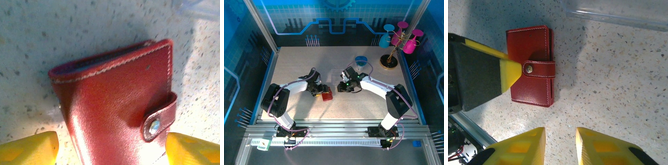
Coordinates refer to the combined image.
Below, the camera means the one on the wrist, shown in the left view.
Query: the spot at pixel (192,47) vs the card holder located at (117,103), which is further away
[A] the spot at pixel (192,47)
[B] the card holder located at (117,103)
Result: [A] the spot at pixel (192,47)
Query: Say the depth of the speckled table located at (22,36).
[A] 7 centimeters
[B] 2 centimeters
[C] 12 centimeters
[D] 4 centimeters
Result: [A] 7 centimeters
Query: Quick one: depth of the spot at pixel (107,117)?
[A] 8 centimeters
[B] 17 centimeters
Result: [A] 8 centimeters
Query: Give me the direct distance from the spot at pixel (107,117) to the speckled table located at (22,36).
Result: 6 centimeters
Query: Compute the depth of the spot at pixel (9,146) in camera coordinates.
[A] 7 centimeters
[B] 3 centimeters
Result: [A] 7 centimeters
